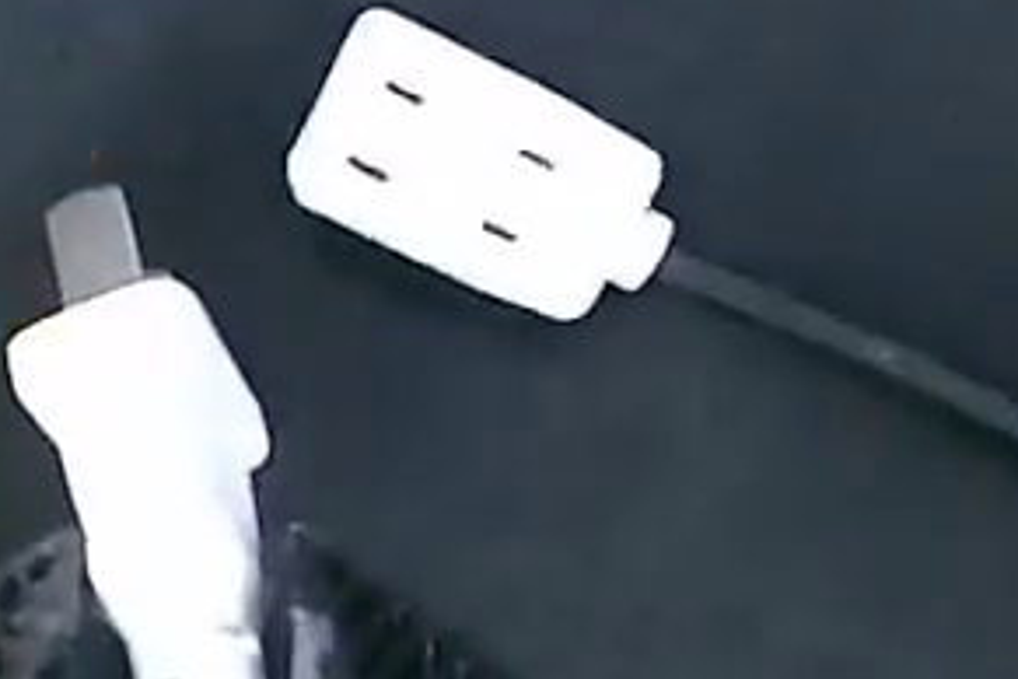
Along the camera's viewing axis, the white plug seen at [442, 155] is 0.222 m out.
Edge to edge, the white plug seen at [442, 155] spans 0.030 m.
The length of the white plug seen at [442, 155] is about 0.054 m.
